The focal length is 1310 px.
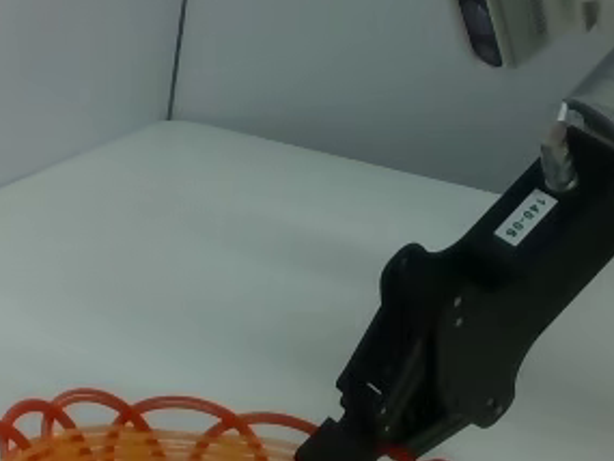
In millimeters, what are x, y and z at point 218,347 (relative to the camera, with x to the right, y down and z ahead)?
(-38, 51, 562)

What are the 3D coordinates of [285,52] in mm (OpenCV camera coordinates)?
(-15, -119, 882)

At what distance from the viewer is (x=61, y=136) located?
767 millimetres

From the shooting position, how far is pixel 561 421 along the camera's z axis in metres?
0.549

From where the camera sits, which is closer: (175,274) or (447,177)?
(175,274)

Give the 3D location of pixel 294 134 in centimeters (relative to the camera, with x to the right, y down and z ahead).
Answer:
(-0.9, -6.5, 89.9)

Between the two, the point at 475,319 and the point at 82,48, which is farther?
the point at 82,48

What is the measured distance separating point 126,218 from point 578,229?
1.198 feet

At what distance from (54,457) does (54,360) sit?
15.2 centimetres

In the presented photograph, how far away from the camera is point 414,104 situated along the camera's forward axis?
0.876 metres

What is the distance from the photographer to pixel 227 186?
0.782 meters

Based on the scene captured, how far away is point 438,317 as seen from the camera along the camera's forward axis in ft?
1.212

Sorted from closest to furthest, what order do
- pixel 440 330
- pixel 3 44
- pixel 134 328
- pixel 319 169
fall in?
pixel 440 330 < pixel 134 328 < pixel 3 44 < pixel 319 169

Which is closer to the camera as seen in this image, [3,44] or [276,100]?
[3,44]

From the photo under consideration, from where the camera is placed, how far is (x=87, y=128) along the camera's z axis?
0.797 m

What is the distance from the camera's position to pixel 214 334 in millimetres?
574

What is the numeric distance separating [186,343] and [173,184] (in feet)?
0.736

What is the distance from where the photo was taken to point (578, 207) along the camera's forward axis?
378mm

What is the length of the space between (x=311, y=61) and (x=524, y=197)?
509 millimetres

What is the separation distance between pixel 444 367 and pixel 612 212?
2.56 inches

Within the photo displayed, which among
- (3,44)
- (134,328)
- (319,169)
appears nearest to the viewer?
(134,328)

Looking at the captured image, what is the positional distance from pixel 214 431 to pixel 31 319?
0.178 meters

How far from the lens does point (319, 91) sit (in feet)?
2.904
